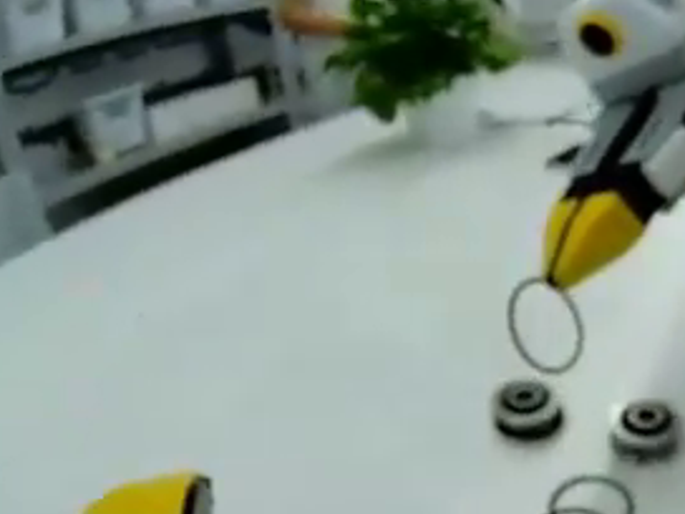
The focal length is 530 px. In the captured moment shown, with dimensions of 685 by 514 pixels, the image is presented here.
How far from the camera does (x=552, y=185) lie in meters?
0.67

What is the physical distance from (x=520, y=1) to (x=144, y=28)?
3.99 m

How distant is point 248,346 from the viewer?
1.533 ft

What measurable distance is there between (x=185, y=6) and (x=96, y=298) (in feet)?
6.37

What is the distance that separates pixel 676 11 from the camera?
8.47 inches

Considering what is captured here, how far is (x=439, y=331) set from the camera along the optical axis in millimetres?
421

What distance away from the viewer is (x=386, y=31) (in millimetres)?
886

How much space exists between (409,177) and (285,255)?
0.28 metres

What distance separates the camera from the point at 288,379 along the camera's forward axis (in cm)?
41.1

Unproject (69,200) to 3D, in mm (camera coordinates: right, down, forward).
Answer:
(-1400, -255, 2447)

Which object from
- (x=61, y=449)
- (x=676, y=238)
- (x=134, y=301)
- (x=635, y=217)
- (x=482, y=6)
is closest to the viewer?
(x=635, y=217)

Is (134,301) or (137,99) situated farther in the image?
(137,99)

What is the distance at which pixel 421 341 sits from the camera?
41.4 centimetres

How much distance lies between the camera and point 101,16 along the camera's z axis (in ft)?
6.33

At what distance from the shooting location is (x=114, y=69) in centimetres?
252.6

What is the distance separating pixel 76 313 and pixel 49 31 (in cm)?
173.4

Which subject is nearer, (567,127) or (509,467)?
(509,467)

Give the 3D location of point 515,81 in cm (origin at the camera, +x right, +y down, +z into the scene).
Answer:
(52.4, -55.2, 154.9)

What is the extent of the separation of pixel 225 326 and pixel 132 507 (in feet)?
1.40

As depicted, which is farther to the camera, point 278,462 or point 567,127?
point 567,127

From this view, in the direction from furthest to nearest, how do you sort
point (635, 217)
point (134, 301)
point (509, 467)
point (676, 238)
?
point (134, 301) > point (676, 238) > point (509, 467) > point (635, 217)

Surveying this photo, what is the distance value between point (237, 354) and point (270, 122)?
9.379 ft

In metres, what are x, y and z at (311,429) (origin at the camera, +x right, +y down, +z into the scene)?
(-0.025, 0.116, 0.351)
